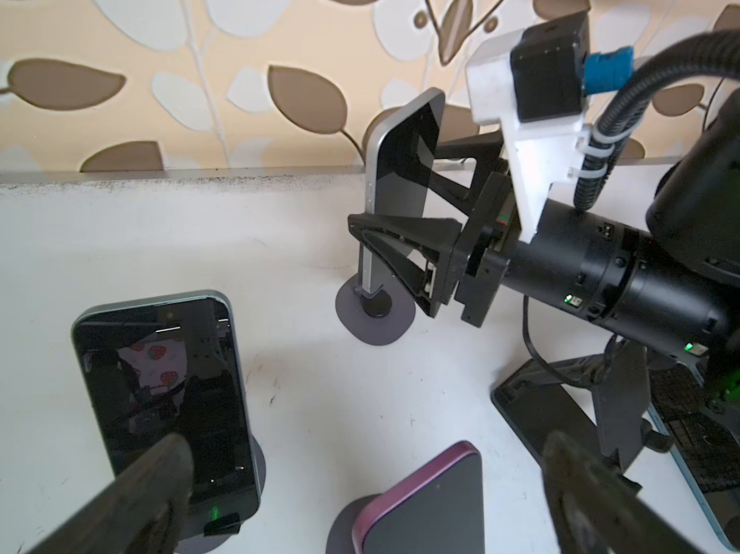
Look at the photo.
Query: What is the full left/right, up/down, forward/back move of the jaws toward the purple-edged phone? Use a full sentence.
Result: The end effector reaches the purple-edged phone with its fingertips after moving 2 cm right, 10 cm down and 3 cm forward.
